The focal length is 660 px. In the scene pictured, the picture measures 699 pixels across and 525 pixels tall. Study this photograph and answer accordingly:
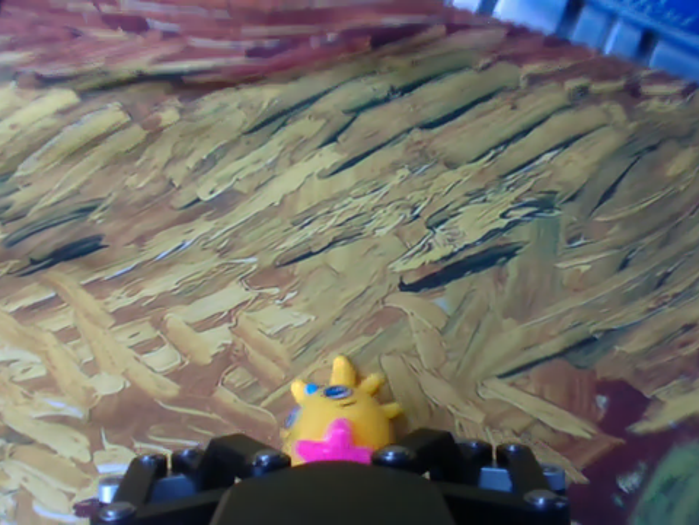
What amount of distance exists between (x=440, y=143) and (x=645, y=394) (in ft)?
0.51

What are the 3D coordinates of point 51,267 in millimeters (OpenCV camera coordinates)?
(-151, 3, 334)

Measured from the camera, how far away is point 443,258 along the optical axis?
0.33 m

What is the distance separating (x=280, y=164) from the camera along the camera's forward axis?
0.33 metres

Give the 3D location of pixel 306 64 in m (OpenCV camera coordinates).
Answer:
(-0.022, -0.099, 0.329)

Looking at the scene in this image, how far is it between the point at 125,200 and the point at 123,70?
6.6 centimetres

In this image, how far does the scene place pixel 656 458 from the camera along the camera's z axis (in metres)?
0.32

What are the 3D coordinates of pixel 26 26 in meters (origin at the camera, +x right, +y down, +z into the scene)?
(-0.165, -0.120, 0.334)

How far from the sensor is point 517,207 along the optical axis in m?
0.33

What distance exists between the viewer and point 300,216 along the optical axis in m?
0.33

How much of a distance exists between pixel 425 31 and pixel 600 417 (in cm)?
20.7

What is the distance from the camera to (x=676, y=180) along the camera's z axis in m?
0.32

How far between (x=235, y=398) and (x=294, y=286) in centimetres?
6.3

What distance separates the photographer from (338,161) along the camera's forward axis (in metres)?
0.33

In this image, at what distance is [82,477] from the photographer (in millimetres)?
332

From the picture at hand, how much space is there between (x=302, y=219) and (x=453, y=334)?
0.09 metres

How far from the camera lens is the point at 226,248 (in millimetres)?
330

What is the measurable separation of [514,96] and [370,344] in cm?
14.2
